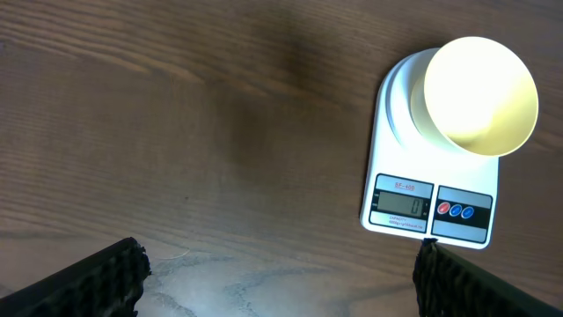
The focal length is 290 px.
Is the separation between the pale yellow bowl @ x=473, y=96 and the tool tip below 0.6 m? Reply YES or NO.
YES

I want to know how far the white scale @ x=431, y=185 is from the camera. Answer in m. Reply in plain English.
Roughly 0.312 m.

If I wanted my jaws lined up with the white scale, how far would I slide sideways (m)? Reply in plain English.
That's 0.162 m right.

